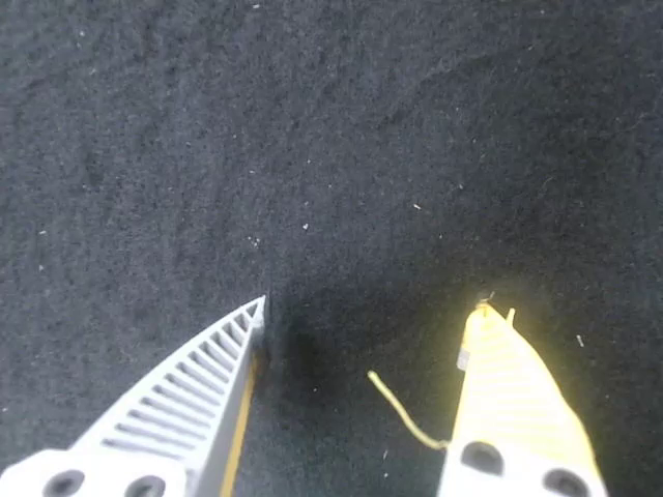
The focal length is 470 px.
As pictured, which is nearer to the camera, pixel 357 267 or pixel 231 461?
pixel 231 461

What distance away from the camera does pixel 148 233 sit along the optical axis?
141 millimetres

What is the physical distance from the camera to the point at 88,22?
148 millimetres

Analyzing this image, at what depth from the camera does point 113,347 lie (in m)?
0.14

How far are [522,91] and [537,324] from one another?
6.8 cm

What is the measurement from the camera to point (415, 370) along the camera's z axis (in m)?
0.13

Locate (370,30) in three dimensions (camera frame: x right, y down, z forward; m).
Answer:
(0.015, -0.064, 0.143)

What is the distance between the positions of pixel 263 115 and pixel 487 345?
9.0 cm

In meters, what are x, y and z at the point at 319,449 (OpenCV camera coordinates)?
(0.000, 0.059, 0.134)

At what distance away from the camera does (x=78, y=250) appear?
0.466ft

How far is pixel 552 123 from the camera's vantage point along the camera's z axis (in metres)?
0.14

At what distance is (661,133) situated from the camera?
136mm

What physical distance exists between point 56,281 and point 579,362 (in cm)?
15.3

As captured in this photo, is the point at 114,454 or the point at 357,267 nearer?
the point at 114,454

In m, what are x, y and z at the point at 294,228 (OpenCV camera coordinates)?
(-0.008, -0.004, 0.139)

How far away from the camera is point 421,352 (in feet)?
0.44

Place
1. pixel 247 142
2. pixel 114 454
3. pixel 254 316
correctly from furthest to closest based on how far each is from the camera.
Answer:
pixel 247 142 > pixel 254 316 > pixel 114 454

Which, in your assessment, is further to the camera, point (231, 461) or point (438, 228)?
point (438, 228)

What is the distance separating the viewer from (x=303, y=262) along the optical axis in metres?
0.14

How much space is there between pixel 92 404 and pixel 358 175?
103mm

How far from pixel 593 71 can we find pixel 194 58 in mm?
119

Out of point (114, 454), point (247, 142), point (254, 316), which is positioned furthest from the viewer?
point (247, 142)

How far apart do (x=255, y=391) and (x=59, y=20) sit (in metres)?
0.13
